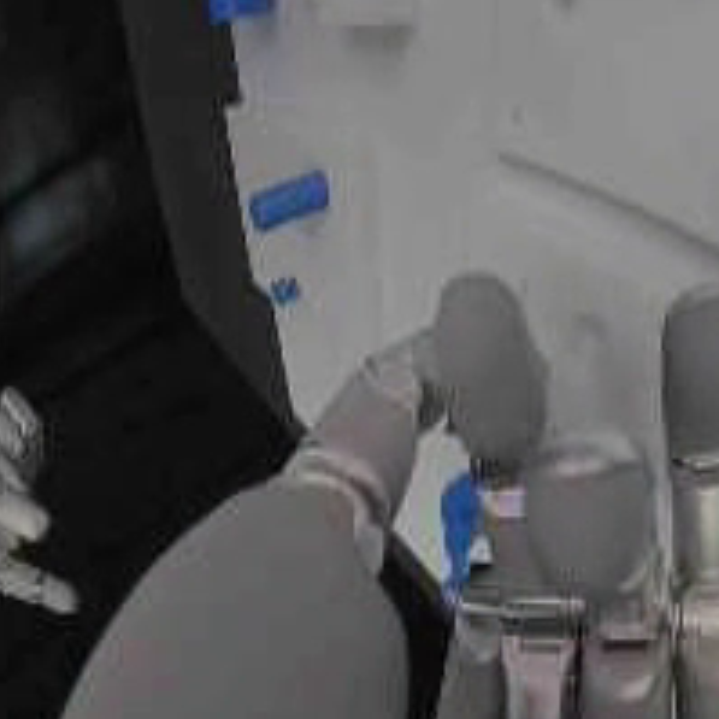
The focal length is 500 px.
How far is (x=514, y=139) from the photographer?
0.140 meters

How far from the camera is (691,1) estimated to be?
0.291 feet

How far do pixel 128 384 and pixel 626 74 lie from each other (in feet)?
4.094

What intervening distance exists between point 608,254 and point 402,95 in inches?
3.43

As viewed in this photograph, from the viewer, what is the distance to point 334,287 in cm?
25.2

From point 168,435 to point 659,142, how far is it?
1.060 m

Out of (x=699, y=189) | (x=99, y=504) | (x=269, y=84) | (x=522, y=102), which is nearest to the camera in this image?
(x=699, y=189)

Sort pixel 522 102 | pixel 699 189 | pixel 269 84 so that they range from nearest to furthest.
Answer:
1. pixel 699 189
2. pixel 522 102
3. pixel 269 84

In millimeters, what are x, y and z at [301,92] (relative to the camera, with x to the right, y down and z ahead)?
(-28, -99, 221)

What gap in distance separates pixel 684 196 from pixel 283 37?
18.5cm

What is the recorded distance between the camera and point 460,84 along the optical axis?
0.494ft

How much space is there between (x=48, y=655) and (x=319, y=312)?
767 millimetres

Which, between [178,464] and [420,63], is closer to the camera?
[420,63]

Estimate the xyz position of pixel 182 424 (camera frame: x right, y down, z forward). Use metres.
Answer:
(-0.386, 0.102, 1.045)

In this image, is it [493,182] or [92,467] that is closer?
[493,182]

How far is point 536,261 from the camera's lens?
148mm

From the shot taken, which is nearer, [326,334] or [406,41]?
[406,41]

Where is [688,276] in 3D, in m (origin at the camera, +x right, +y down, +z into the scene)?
(0.083, -0.021, 0.111)

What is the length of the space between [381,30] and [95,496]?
3.219 feet

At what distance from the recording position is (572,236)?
0.136 m

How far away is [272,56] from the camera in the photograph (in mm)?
232

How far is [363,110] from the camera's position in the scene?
19.2cm

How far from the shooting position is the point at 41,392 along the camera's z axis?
1218mm
